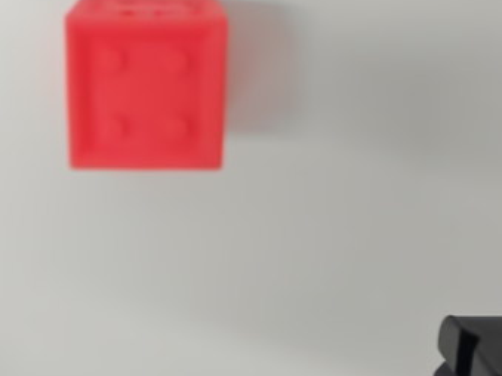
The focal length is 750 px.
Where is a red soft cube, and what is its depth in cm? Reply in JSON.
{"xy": [147, 58], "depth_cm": 25.1}
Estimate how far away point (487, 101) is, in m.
0.31
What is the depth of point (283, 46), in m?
0.30
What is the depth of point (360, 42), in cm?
29.9
